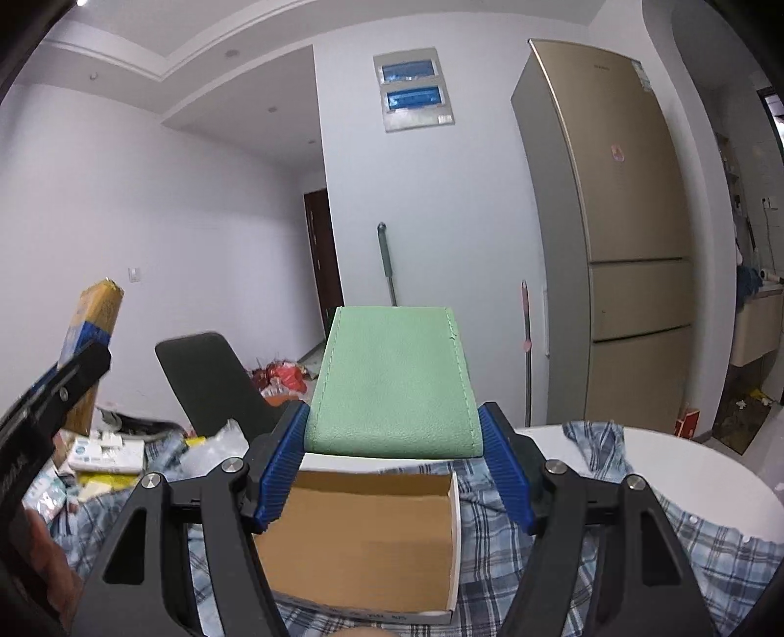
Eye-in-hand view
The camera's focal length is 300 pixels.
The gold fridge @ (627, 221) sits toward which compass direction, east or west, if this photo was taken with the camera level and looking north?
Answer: east
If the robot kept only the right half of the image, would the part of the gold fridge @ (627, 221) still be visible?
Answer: yes
